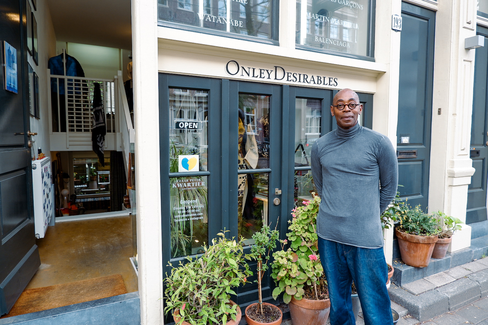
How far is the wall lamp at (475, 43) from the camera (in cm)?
360.4
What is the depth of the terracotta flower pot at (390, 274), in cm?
286.1
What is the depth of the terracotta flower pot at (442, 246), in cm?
357.0
